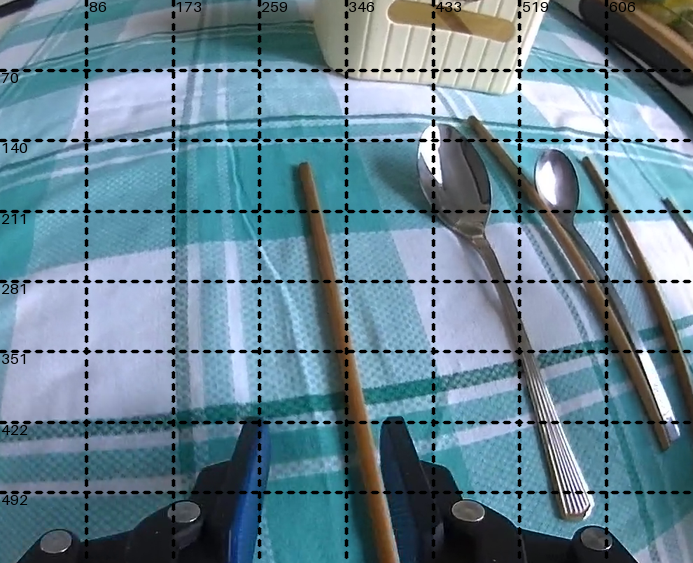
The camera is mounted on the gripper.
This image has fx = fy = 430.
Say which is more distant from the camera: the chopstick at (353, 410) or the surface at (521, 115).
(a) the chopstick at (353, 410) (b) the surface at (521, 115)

b

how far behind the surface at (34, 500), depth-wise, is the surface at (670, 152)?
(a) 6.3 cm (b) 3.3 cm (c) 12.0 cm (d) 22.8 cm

d

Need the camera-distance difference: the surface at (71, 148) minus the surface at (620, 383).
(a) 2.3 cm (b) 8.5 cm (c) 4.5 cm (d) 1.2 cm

c

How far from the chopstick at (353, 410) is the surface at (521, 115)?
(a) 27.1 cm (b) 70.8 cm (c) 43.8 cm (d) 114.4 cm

a

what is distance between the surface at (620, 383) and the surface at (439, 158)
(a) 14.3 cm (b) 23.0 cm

a

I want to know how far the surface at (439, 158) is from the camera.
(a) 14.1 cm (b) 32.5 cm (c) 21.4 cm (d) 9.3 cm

c

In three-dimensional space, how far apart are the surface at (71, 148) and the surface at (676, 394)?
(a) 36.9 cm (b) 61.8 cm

a

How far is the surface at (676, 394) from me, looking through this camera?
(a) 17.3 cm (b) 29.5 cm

a

